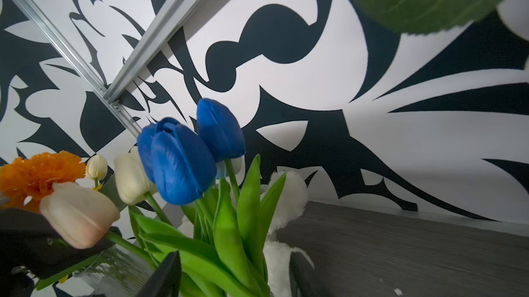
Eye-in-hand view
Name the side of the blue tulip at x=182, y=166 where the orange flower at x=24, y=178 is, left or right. left
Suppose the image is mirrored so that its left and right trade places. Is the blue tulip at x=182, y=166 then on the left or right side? right
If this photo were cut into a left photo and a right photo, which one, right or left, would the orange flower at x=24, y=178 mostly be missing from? right
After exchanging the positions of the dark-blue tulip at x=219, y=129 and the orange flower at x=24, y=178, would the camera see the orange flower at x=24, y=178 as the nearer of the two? yes
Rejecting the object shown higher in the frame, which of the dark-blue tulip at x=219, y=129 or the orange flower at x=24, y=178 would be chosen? the orange flower
